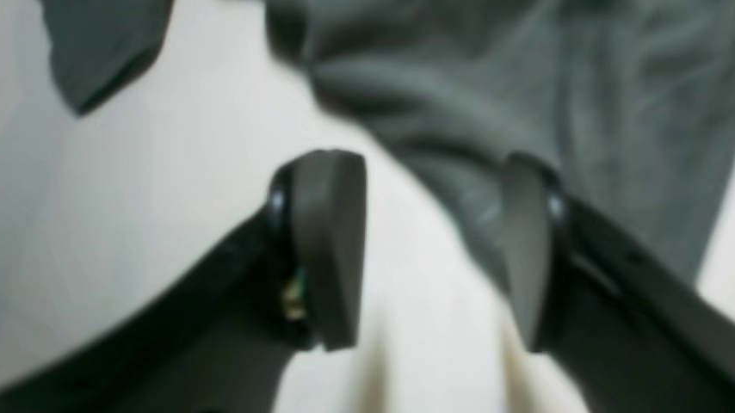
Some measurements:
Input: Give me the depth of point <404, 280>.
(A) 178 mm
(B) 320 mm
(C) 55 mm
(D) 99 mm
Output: (A) 178 mm
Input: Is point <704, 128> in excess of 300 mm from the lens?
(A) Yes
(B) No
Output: (B) No
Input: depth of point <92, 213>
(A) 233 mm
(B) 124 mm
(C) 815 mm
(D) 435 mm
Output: (A) 233 mm
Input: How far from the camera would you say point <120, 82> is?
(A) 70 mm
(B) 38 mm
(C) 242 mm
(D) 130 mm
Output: (C) 242 mm
